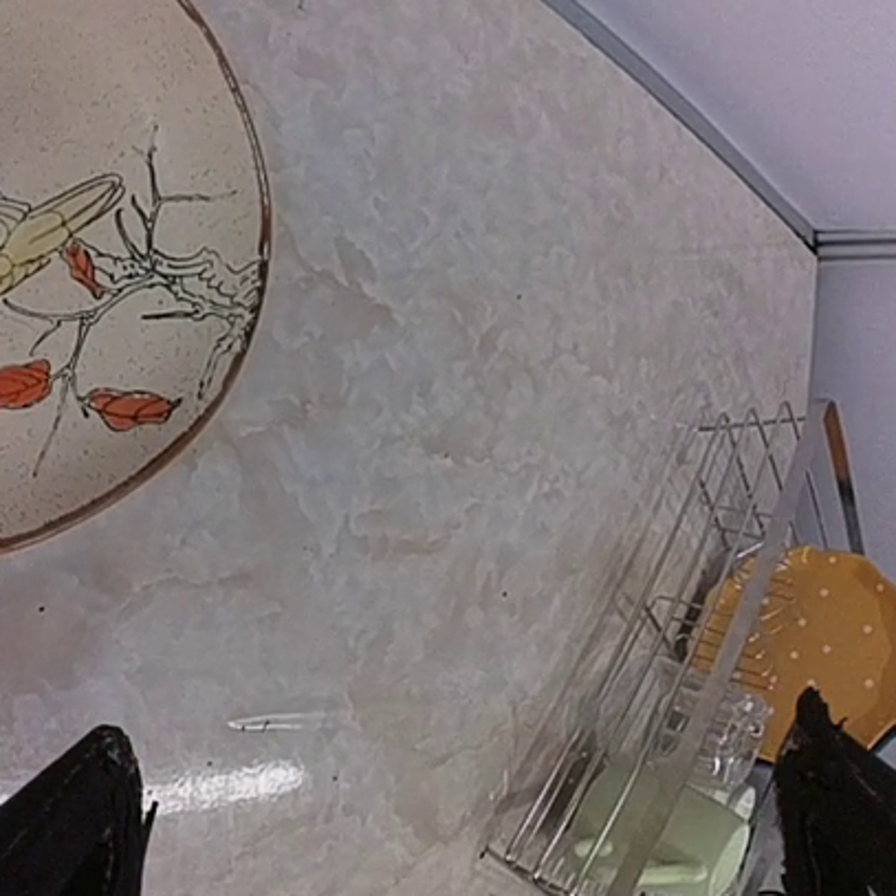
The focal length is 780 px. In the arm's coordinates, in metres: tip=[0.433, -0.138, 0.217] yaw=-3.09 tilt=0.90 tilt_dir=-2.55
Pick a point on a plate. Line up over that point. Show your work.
Plate: pixel (7, 205)
Going straight down, the gripper lands at: (45, 549)
Gap right in the image ≈ -0.005 m
Gap up in the image ≈ 0.104 m
Image right, in the arm's axes = (cos(yaw), sin(yaw)) = (cos(-3.09), sin(-3.09)) = (-0.999, -0.052)
Image up, in the arm's axes = (-sin(yaw), cos(yaw)) = (0.052, -0.999)
Move = gap right * image right + gap up * image up = -0.005 * (-0.999, -0.052) + 0.104 * (0.052, -0.999) = (0.010, -0.104) m
Goal = tip + move = (0.433, -0.138) + (0.010, -0.104) = (0.443, -0.242) m
Distance to move = sqrt(0.010^2 + (-0.104)^2) = 0.104 m
Lined up before moving (within 0.02 m)? 0.104 >= 0.02, so no
